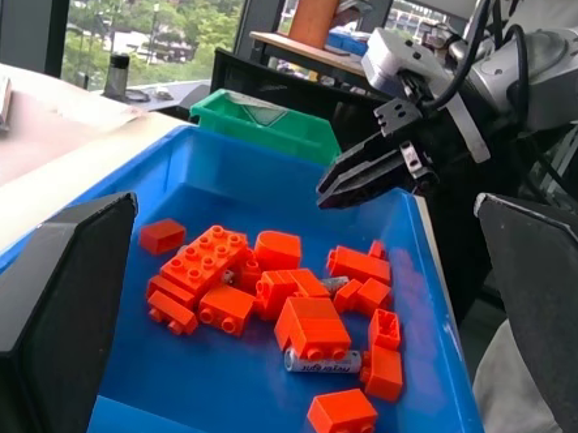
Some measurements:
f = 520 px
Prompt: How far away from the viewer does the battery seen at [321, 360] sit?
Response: About 0.285 metres.

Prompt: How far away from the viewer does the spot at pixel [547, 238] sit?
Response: About 0.081 metres.

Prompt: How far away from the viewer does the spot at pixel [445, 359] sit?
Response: About 0.261 metres.

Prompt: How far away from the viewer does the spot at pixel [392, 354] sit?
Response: About 0.303 metres.

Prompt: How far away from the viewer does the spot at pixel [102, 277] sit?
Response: About 0.084 metres.

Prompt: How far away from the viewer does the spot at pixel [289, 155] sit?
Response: About 0.456 metres.

